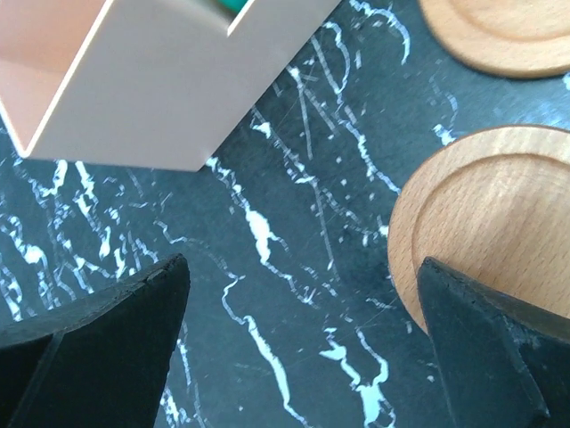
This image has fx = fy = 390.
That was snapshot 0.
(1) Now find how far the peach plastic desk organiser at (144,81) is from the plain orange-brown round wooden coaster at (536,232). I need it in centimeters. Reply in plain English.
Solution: Somewhere around 15.4 cm.
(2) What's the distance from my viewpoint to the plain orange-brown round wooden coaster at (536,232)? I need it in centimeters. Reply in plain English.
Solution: Somewhere near 12.8 cm.
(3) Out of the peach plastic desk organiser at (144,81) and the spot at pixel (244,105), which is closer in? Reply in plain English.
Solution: It's the peach plastic desk organiser at (144,81).
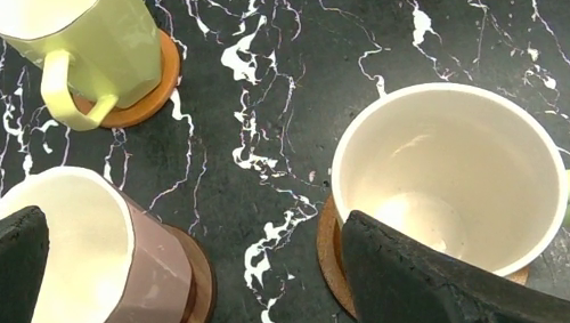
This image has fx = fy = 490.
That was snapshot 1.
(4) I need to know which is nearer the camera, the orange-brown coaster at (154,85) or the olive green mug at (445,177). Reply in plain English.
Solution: the olive green mug
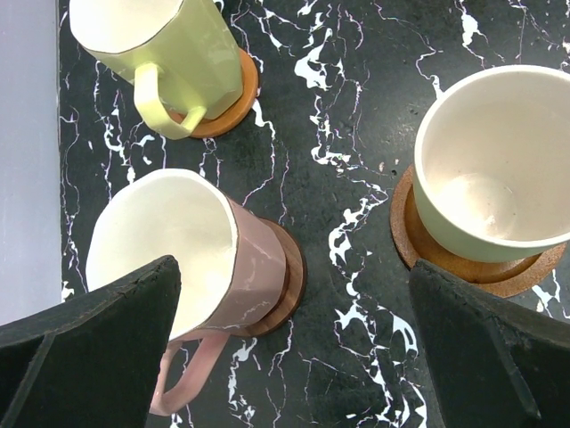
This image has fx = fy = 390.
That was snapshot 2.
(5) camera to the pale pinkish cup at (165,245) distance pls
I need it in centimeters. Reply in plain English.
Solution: I'd estimate 22.5 cm.
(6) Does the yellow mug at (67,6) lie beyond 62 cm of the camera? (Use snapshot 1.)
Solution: No.
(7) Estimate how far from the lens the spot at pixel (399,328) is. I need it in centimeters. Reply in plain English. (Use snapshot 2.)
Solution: The camera is 25.4 cm from the spot at pixel (399,328).
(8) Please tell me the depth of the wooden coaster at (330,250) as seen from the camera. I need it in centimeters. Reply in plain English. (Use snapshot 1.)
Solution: Looks like 29.4 cm.
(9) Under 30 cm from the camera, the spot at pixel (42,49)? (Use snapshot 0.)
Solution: Yes.
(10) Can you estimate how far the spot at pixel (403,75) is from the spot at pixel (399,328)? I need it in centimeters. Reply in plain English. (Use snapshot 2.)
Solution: It comes to 19.0 cm.
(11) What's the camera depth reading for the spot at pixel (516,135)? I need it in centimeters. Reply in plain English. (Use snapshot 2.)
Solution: It's 19.8 cm away.
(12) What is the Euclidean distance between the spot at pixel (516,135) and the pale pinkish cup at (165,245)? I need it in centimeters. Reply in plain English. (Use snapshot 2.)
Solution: roughly 20.2 cm
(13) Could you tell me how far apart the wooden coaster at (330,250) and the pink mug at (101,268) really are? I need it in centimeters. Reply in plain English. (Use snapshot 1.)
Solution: 13.1 cm
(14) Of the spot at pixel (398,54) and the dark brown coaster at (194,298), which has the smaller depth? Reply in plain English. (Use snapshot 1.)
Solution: Pretty sure it's the dark brown coaster at (194,298).
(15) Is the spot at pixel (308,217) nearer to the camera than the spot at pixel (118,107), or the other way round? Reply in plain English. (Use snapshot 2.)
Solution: The spot at pixel (308,217).
